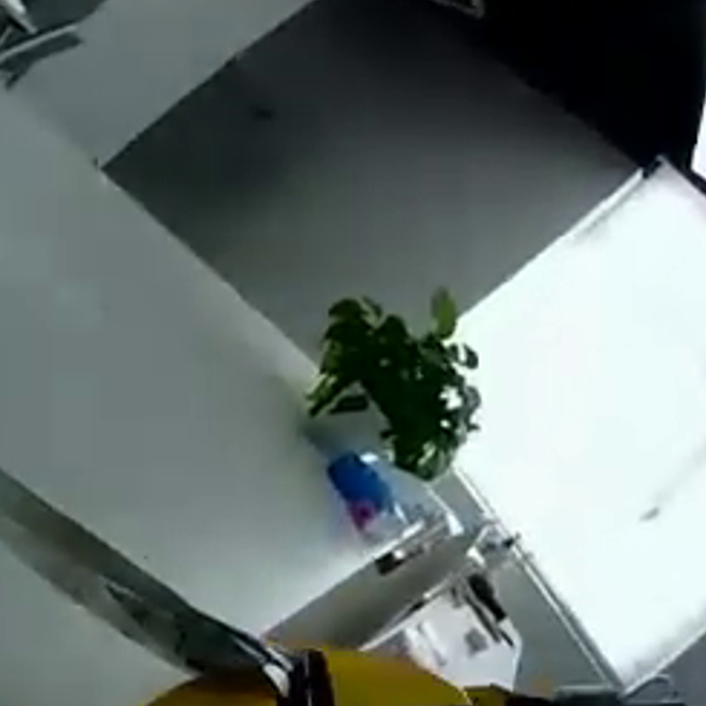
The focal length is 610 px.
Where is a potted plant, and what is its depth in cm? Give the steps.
Location: (387, 373)
Edge pixels: (318, 383), (468, 383)
Size in the image = 468 - 318 = 150 px
True size: about 28.1 cm
Depth = focal length * true size / size in the image = 610 * 28.1 / 150 = 114.3 cm
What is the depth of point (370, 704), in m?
0.081
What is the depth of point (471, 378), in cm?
266.6
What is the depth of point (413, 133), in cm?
309.1
